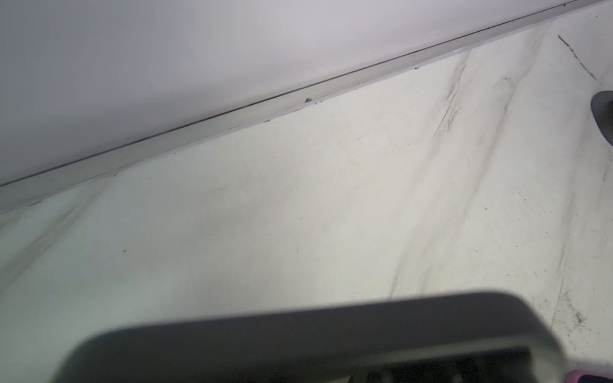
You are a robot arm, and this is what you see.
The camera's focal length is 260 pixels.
At what distance from the camera does pixel (537, 229) appear, in centimetres? Number only.
22.5

Judge whether pixel (597, 249) lies more than 50cm away from the camera.
No

How much distance lies between pixel (597, 249) and pixel (407, 147), point to point, in centimetres? Number only.
19.6

Estimate, in the real 3D scene, the distance from pixel (570, 42) to pixel (599, 199). I need it in centimetres. Number only.
20.4

Depth estimate for pixel (599, 199), please. I need it in centimetres. Number only.
23.9

Now find how far pixel (384, 42) is from pixel (537, 229). I need it in centimetres. Number only.
22.9

What distance separates pixel (570, 42) from the camera, in centimetres? Number only.
30.8

How far does the camera sit from pixel (407, 147), in centimetres? Number only.
24.2

